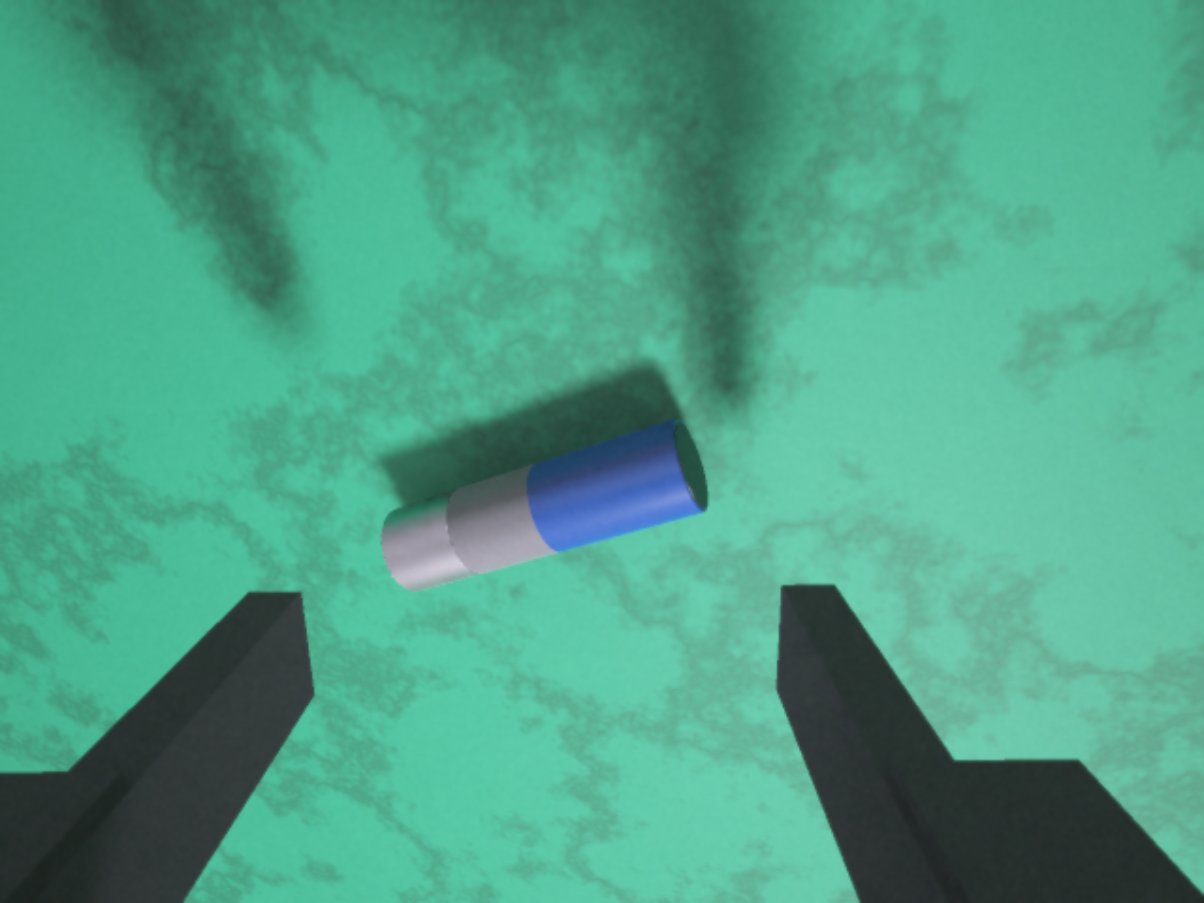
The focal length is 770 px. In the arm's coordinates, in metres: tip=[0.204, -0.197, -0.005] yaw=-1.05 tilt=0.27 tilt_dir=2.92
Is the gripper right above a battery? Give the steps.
Battery: pixel (548, 508)
Where the gripper would land: (579, 541)
Gap right in the picture ≈ -0.005 m
Gap up in the picture ≈ 0.007 m
Picture right, in the arm's axes = (cos(yaw), sin(yaw)) = (cos(-1.05), sin(-1.05)) = (0.498, -0.867)
Picture up, in the arm's axes = (-sin(yaw), cos(yaw)) = (0.867, 0.498)
Move = gap right × picture right + gap up × picture up = -0.005 × (0.498, -0.867) + 0.007 × (0.867, 0.498) = (0.004, 0.008) m
Target = tip + move = (0.204, -0.197) + (0.004, 0.008) = (0.208, -0.189) m
Length of the move = √(0.004² + 0.008²) = 0.009 m
Lined up (within 0.02 m)? 0.009 < 0.02, so yes
